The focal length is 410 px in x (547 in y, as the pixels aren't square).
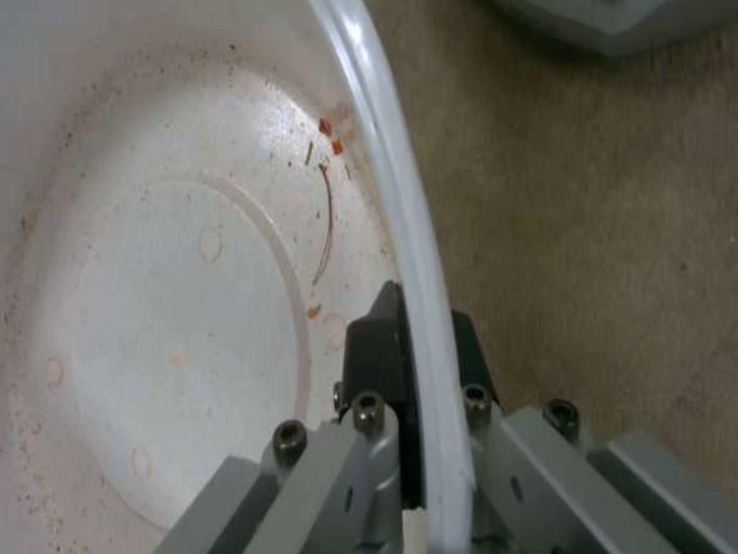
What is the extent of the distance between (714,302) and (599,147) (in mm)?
239

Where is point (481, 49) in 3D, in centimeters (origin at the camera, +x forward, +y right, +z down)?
(66.2, 18.4, -27.6)

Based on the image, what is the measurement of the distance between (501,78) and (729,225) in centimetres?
36.1

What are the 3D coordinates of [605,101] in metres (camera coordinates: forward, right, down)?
(0.610, 0.356, -0.198)

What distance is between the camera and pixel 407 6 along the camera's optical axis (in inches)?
27.37

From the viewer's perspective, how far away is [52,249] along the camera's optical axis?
0.190 metres

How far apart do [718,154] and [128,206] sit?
72.4 centimetres

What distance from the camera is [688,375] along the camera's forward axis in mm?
628

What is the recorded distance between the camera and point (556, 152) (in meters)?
0.643

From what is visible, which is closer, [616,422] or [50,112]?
[50,112]

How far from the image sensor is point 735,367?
2.001ft

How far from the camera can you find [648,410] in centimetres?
65.3

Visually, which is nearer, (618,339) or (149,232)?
(149,232)

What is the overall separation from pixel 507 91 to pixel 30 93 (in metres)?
0.635

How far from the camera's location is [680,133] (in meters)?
0.585

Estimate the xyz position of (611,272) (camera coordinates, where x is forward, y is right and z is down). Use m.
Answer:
(0.640, 0.381, -0.005)

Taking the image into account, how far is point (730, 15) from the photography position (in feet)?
1.701

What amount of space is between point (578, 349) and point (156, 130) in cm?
67.7

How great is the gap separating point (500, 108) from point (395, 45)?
198mm

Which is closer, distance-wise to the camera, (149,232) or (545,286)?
(149,232)

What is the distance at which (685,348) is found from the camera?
2.063ft
